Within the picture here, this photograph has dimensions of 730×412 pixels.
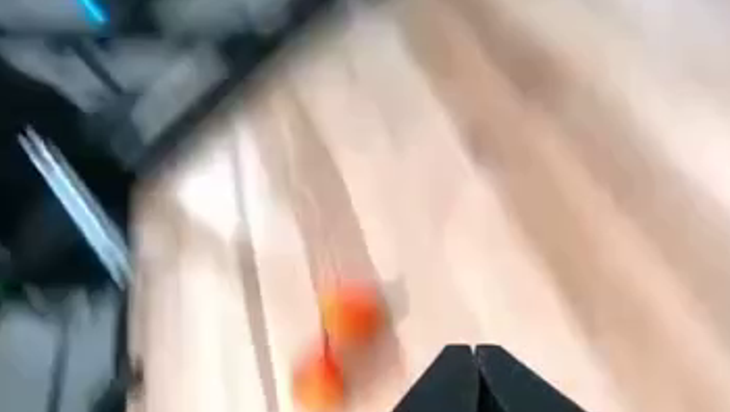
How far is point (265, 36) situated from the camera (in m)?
0.67

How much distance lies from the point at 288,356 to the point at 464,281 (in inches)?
5.12

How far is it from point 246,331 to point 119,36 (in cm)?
33.7

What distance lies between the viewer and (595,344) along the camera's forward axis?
0.29m

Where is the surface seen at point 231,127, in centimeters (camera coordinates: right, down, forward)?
(-12.6, -7.3, 66.9)

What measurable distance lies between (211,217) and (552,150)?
1.056 ft

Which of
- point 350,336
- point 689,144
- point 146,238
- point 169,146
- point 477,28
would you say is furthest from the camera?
point 169,146

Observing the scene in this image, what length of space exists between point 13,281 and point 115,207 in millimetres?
162

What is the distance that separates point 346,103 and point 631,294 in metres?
0.32

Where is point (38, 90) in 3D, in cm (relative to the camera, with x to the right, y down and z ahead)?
(-30.5, -10.7, 66.7)

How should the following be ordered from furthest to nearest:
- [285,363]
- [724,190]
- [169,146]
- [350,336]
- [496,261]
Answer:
[169,146] → [285,363] → [350,336] → [496,261] → [724,190]

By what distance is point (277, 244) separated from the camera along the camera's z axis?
506mm

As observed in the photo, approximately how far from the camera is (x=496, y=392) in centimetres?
8.4

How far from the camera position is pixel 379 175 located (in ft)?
1.54

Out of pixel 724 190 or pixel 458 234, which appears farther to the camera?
pixel 458 234

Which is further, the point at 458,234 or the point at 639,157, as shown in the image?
the point at 458,234

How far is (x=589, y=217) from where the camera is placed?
336mm

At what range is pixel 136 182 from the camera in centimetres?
73.3

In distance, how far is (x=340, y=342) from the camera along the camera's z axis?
397 millimetres

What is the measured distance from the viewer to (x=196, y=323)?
0.52m

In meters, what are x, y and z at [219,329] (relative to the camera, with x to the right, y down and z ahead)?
(-0.104, 0.090, 0.493)

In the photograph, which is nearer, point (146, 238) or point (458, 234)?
point (458, 234)

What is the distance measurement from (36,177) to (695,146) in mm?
716
